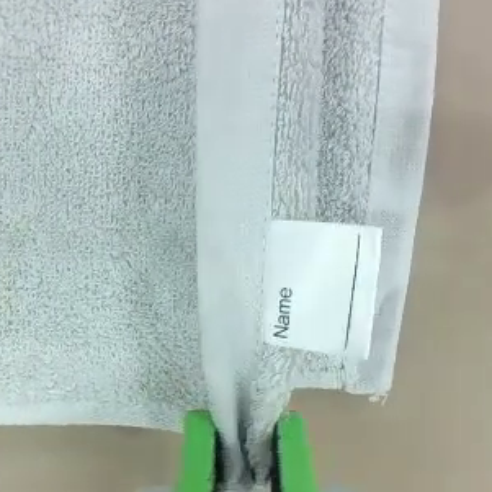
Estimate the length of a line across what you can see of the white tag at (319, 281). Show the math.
Physical span: about 3.6 cm
Opposite edges: (314, 350), (325, 223)
Apparent span = sqrt((325 - 314)^2 + (350 - 223)^2) = 127 px
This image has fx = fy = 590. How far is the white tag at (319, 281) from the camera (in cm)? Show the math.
Depth = focal length * physical span / apparent span = 590 * 3.6 / 127 = 16.7 cm
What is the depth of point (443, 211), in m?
0.180
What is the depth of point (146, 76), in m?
0.151
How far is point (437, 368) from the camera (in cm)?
20.2
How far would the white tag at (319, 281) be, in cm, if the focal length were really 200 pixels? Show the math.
Depth = focal length * physical span / apparent span = 200 * 3.6 / 127 = 5.7 cm
